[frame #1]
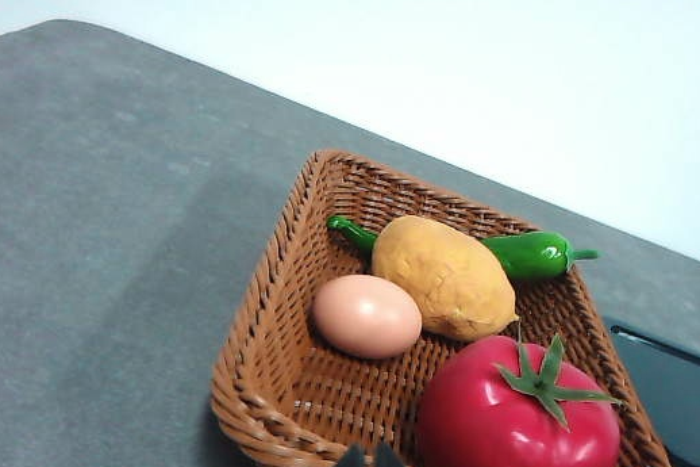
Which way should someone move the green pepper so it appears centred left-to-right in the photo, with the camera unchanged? left
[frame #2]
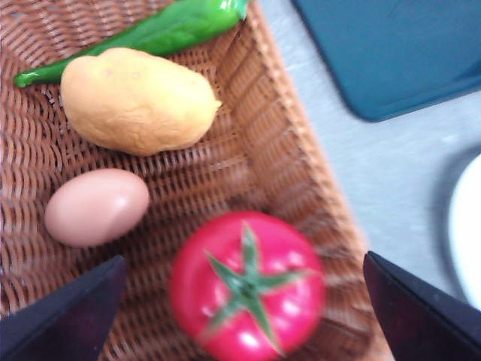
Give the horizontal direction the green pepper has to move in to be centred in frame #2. right
